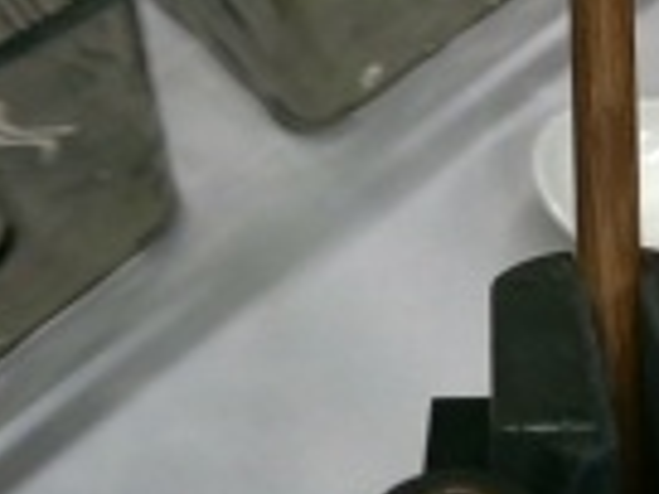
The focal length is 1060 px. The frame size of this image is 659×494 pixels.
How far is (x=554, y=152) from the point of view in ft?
0.698

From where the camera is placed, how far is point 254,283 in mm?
222

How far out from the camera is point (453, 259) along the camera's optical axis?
0.738ft

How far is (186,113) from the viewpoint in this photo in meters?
0.241

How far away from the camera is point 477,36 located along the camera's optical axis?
0.825 feet

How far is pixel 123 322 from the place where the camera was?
219mm

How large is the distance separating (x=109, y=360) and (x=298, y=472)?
43 millimetres

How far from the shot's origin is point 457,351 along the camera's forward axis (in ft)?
0.707

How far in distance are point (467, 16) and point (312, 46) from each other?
0.165ft

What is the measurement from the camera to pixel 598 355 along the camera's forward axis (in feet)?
0.288

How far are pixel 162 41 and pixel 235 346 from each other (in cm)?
7.7

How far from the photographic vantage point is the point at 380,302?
8.68 inches

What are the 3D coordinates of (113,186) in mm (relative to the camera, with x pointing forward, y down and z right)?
(199, -11, -37)

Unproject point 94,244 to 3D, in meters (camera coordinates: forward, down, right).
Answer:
(0.209, 0.000, -0.043)

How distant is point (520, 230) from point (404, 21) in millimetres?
51

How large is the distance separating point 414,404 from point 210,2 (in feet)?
0.304

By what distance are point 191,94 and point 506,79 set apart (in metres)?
0.072

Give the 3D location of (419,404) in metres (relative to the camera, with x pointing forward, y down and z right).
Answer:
(0.210, 0.031, 0.019)
